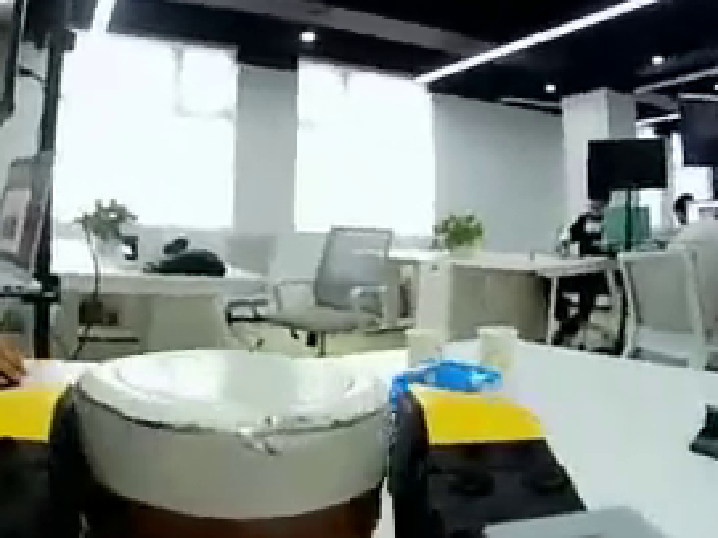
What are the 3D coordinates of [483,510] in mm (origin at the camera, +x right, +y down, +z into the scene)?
(20, 36, 77)

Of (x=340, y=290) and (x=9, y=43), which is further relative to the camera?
(x=340, y=290)

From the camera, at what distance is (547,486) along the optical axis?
0.268ft

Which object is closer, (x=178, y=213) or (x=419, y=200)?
(x=178, y=213)

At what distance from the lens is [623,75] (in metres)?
5.35

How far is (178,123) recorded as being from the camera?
4489 mm

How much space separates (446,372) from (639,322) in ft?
5.56

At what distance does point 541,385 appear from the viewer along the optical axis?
90.8cm

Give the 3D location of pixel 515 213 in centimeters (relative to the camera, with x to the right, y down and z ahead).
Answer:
(171.1, -53.7, 592.3)

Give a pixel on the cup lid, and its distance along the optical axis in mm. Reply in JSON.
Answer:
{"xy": [229, 438], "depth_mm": 84}

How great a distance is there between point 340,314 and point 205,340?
70.0cm

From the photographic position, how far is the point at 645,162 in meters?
3.56

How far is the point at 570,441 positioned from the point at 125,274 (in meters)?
1.91

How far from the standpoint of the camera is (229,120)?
15.470ft

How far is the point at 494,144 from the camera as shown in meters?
5.86

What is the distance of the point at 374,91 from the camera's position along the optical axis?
541.9 cm

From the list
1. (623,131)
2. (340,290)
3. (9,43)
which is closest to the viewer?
(9,43)

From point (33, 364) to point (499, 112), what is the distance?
5850mm
